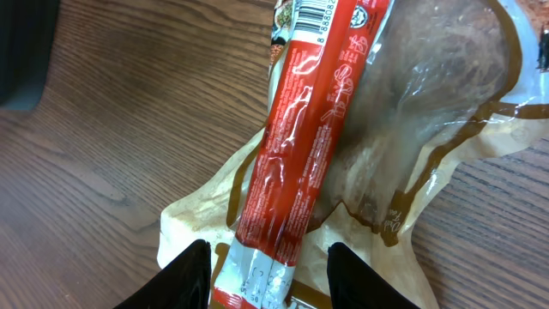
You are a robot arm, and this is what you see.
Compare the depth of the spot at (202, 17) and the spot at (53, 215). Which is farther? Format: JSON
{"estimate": "spot at (53, 215)"}
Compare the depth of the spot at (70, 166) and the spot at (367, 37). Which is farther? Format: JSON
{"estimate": "spot at (70, 166)"}
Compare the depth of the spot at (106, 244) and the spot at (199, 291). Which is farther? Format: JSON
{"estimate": "spot at (106, 244)"}
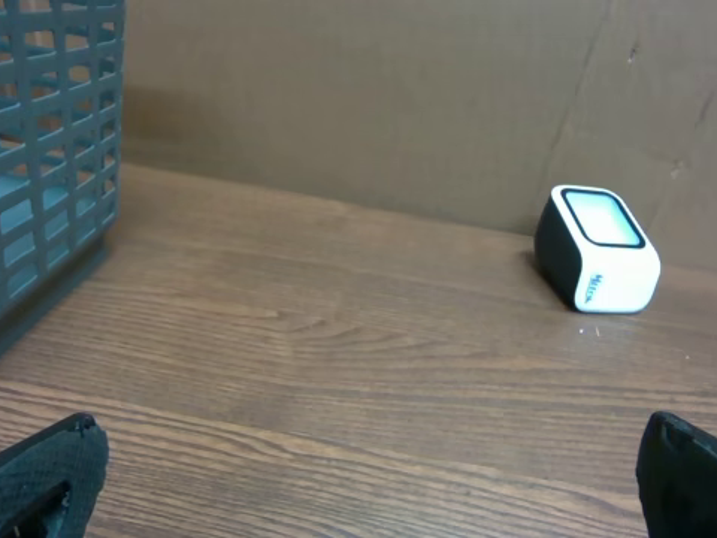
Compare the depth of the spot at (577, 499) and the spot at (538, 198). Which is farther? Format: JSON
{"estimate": "spot at (538, 198)"}
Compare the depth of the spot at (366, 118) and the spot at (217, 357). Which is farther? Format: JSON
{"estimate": "spot at (366, 118)"}
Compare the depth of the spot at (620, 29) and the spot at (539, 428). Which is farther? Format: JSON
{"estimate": "spot at (620, 29)"}
